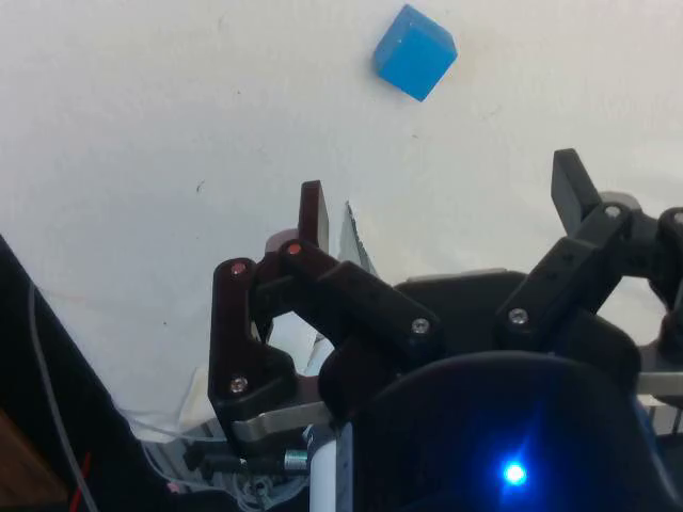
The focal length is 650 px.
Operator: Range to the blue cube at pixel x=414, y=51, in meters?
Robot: 0.53 meters
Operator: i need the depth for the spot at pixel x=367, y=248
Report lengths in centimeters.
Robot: 73 centimeters
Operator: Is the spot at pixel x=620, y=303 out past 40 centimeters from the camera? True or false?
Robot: True
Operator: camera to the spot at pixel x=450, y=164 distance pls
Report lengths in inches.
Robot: 26 inches
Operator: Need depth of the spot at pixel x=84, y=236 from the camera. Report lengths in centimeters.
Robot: 71 centimeters
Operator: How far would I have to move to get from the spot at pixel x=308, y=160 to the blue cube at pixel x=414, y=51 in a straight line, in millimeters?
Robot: 166 millimeters
